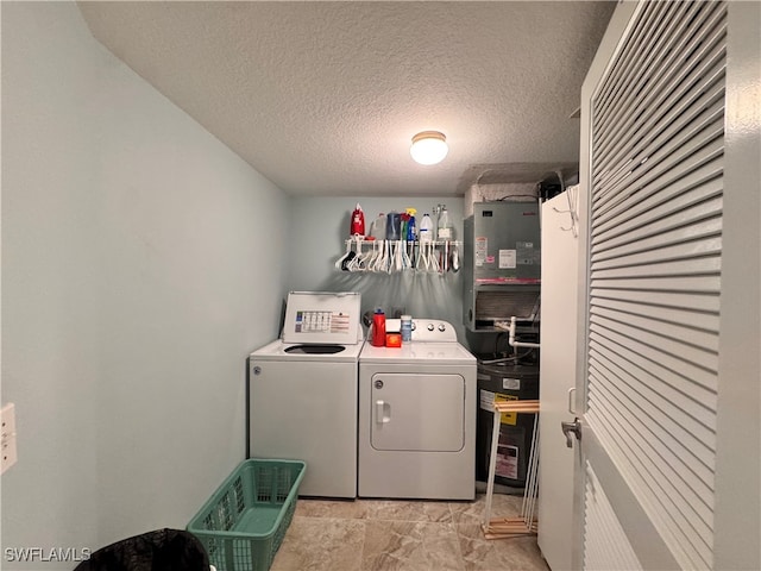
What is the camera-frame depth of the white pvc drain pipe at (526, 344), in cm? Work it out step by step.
Edges: (510, 317), (539, 349)
Physical span parallel to the image plane: about 29.7 cm
Apparent span = sqrt((539 - 510)^2 + (349 - 317)^2) = 43 px
Focal length: about 310 px
Distance from the camera = focal length * physical span / apparent span = 310 * 29.7 / 43 = 214.1 cm
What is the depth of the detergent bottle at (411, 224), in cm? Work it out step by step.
Edges: (411, 207), (411, 241)
Physical span parallel to the image plane: about 28.6 cm
Apparent span = 241 - 207 = 34 px
Distance from the camera = focal length * physical span / apparent span = 310 * 28.6 / 34 = 260.8 cm
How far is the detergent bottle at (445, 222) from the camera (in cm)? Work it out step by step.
Edges: (444, 205), (444, 240)
Physical span parallel to the image plane: about 30.5 cm
Apparent span = 240 - 205 = 35 px
Distance from the camera = focal length * physical span / apparent span = 310 * 30.5 / 35 = 270.1 cm
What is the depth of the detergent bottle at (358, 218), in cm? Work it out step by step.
Edges: (358, 203), (357, 236)
Physical span parallel to the image plane: about 28.4 cm
Apparent span = sqrt((358 - 357)^2 + (236 - 203)^2) = 33 px
Distance from the camera = focal length * physical span / apparent span = 310 * 28.4 / 33 = 266.8 cm
